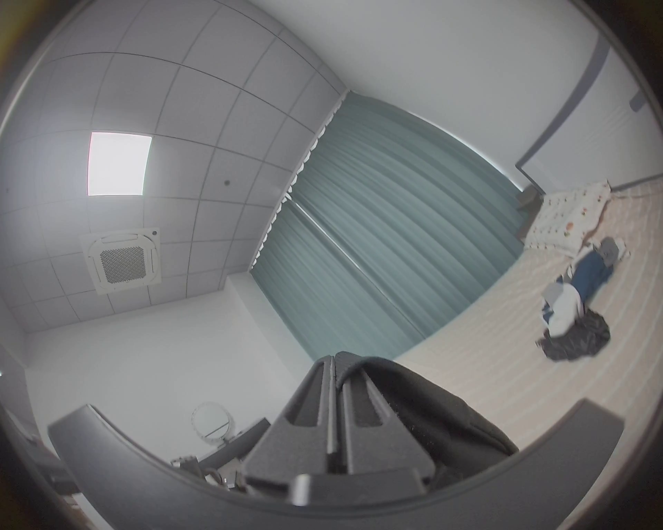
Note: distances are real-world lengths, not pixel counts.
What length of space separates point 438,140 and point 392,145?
0.485 meters

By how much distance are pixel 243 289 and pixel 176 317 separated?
4.013 feet

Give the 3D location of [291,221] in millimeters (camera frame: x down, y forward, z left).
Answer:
(-628, 2519, 566)

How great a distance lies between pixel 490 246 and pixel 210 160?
282.4 centimetres

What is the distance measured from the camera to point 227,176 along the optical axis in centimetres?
171.6

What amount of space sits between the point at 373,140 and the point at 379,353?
2.438 m

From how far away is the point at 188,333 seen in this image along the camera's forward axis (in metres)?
2.161

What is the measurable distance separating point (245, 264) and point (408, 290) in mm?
2741

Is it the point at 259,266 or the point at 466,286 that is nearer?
the point at 466,286

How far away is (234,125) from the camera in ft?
4.398

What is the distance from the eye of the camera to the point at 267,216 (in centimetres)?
265.1

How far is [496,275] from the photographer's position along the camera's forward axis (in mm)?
1278

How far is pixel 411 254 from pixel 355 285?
737 mm

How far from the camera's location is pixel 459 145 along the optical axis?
128.8cm

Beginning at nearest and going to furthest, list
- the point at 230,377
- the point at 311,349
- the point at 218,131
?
1. the point at 218,131
2. the point at 230,377
3. the point at 311,349

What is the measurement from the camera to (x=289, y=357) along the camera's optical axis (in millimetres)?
2495

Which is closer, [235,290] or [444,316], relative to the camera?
[444,316]

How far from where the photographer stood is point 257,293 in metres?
3.036

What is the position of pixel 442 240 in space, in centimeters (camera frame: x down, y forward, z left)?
(-22.9, 152.9, -105.7)

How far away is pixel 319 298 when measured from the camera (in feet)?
7.913

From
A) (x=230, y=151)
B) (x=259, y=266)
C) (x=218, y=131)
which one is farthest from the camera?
(x=259, y=266)

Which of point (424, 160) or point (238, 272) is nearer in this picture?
point (424, 160)

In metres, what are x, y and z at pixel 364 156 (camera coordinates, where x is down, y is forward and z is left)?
(-1.221, 1.822, -0.379)
